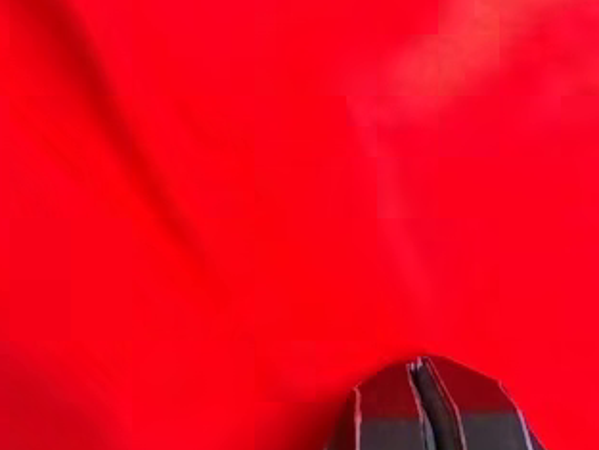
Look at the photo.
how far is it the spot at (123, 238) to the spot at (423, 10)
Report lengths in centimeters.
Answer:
5.2
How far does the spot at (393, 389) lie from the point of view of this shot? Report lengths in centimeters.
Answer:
8.4
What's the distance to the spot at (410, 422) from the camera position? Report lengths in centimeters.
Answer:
7.5
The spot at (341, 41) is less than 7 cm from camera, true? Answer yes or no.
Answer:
no
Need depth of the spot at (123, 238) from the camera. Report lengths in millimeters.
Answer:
93
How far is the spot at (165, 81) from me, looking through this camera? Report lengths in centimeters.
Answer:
9.7
